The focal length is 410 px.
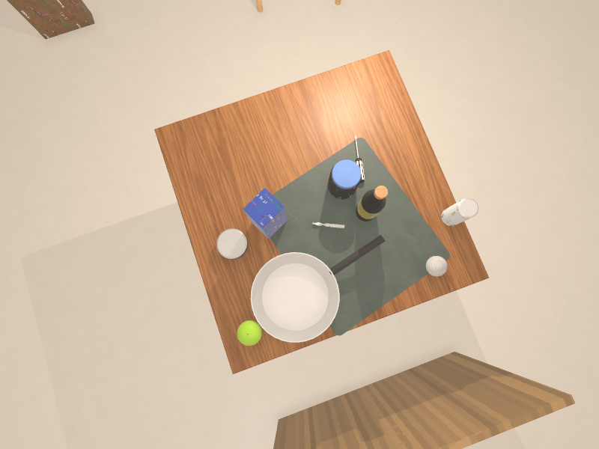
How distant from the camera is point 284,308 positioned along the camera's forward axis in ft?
3.707

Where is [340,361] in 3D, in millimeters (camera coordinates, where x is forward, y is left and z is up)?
(1697, -170, -574)

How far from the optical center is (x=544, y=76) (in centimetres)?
191.3

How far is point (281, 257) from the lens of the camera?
1.118m

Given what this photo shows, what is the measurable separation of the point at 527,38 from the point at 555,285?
1170 mm

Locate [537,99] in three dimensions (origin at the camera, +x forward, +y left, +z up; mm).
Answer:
(1894, -1107, 584)

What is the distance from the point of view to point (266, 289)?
1.139 m

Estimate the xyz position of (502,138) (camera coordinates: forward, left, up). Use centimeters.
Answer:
(186.2, -92.7, 39.6)

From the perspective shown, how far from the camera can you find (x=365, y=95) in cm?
124.1

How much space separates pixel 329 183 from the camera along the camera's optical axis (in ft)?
3.698

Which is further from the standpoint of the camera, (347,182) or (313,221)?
(313,221)

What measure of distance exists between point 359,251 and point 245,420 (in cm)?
99.6

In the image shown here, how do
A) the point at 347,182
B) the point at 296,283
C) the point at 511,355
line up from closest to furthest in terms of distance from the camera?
the point at 347,182 < the point at 296,283 < the point at 511,355

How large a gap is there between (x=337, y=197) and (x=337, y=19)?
1208 mm

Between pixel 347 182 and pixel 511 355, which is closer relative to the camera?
pixel 347 182

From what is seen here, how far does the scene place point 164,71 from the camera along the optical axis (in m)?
1.920

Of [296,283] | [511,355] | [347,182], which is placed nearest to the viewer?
[347,182]

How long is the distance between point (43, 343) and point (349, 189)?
4.878ft

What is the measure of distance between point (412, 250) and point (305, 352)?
2.535 feet

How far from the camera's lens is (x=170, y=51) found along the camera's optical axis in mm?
1938

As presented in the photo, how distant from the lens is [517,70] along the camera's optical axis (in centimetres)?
191.8

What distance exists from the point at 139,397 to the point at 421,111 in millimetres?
1753

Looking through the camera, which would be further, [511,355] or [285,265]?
[511,355]
